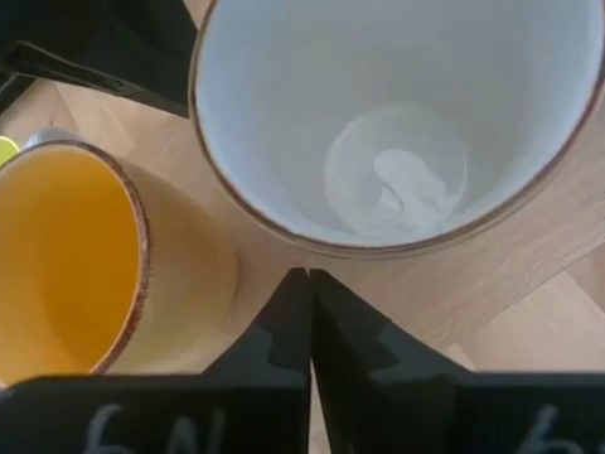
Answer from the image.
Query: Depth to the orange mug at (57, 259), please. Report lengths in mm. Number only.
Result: 156
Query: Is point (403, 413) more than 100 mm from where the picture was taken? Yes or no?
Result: no
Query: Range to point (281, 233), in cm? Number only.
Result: 9.4
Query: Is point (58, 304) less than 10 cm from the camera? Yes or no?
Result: no
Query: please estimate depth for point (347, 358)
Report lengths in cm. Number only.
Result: 6.9
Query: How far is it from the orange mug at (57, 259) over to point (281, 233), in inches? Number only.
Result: 4.4
